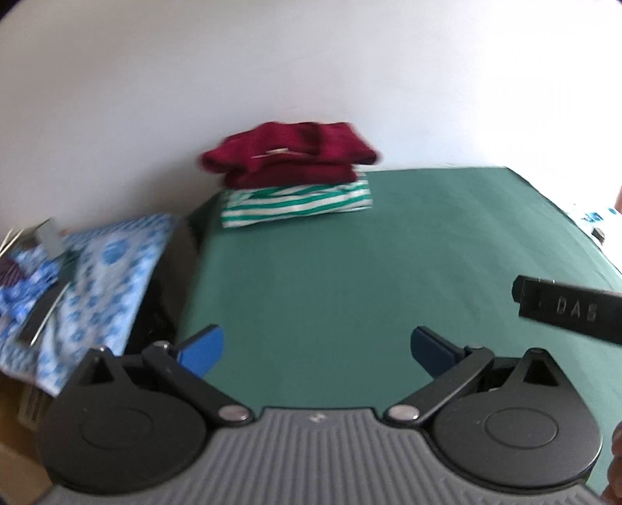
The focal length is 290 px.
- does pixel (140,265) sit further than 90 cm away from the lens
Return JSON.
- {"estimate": false}
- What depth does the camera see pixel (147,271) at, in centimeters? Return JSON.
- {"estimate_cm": 47.7}
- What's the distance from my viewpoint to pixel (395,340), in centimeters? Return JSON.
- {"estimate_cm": 32.9}
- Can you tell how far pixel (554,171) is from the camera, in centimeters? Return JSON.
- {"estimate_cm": 66.9}
